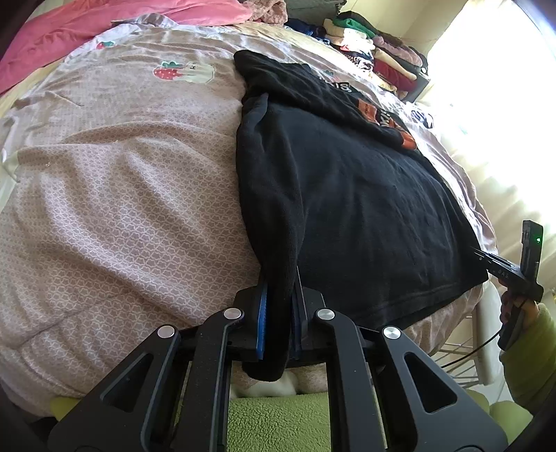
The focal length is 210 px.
- Going by depth from the camera, is the point at (x=307, y=229) the nearer one relative to the point at (x=308, y=103)? True or false?
- true
- Going by depth from the camera, is the black sweatshirt located at (x=365, y=209) the nearer one relative to the point at (x=254, y=304)? True or false?
- false
- Going by depth from the camera, is the pink-beige patterned cover located at (x=115, y=209) the nearer one relative to the point at (x=443, y=323)? True or false?
- true
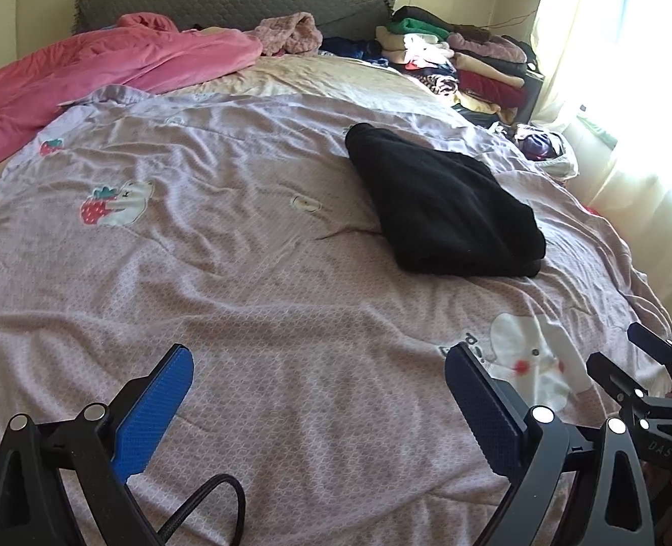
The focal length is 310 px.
- Going by depth from the camera, is the point at (x=288, y=438) the nearer one relative to the lilac quilt located at (x=216, y=295)? True or false?
- true
- Going by depth from the camera, is the point at (x=541, y=384) the nearer one relative to the point at (x=240, y=127)? True or false?
- true
- Going by depth from the camera, is the point at (x=524, y=130) the nearer one relative to the point at (x=290, y=351)? True or false?
- false
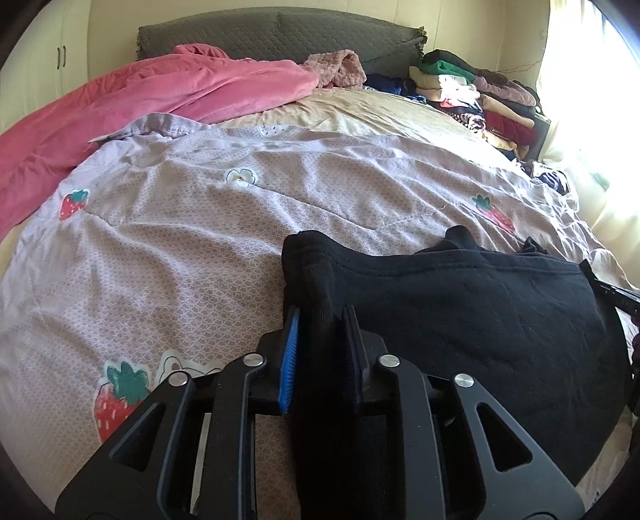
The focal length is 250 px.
- Going by depth from the camera, is the bed located at (x=199, y=248) the nearer one relative to the black garment located at (x=460, y=316)? True or false?
- false
- Going by depth from the camera, is the point at (x=263, y=55) the nearer one relative to the point at (x=327, y=234)? True or false?
- false
- Going by depth from the camera, is the point at (x=400, y=67) the nearer one relative to the point at (x=428, y=212)? True or false?
- false
